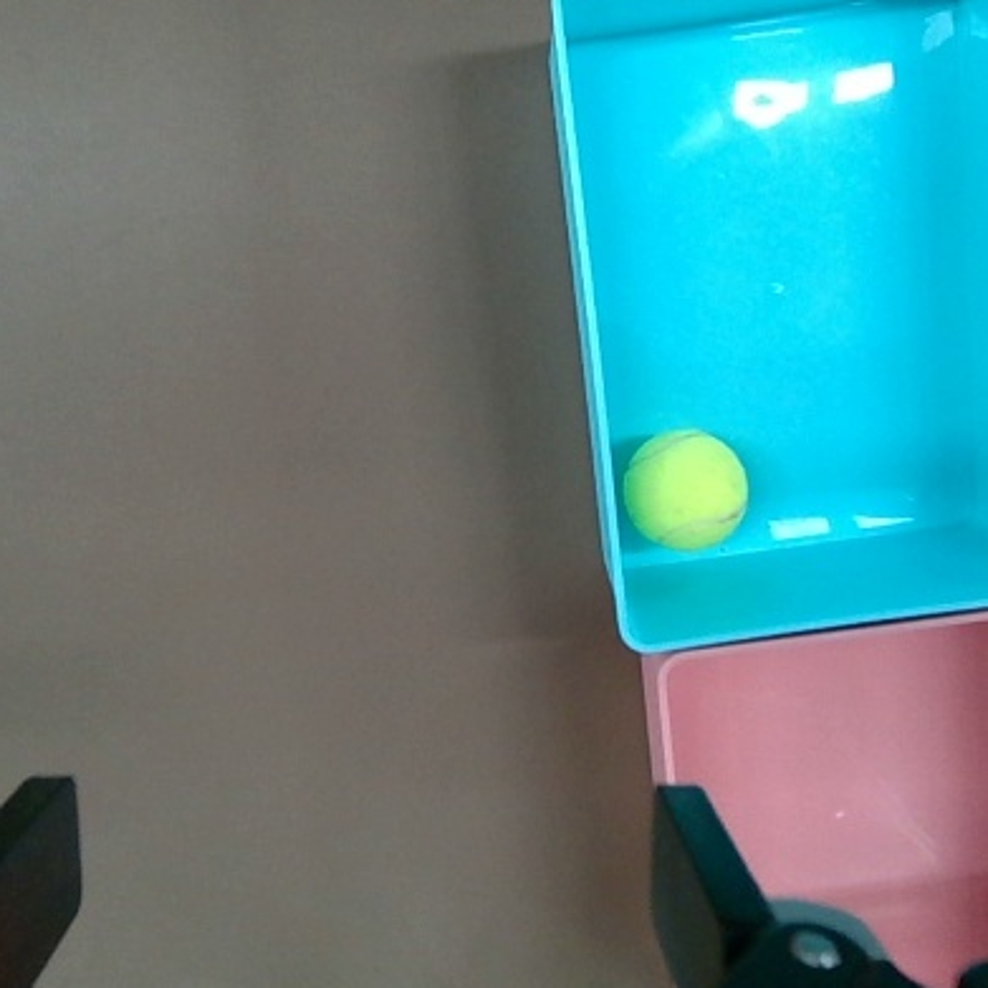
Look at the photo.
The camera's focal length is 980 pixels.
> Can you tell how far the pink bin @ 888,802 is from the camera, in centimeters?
60.8
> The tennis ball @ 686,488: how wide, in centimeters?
6.4
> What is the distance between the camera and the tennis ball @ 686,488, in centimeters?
50.8
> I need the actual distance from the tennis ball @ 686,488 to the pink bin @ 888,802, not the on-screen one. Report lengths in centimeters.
27.1
